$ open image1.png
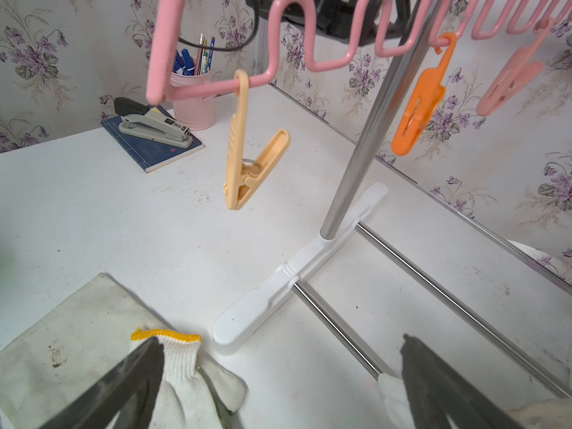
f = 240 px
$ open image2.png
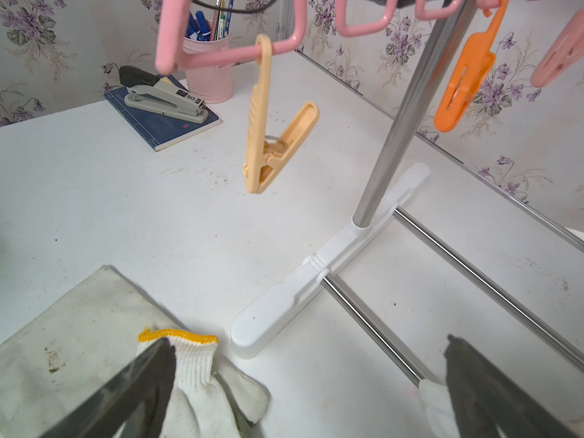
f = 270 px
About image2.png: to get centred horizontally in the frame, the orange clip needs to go left.
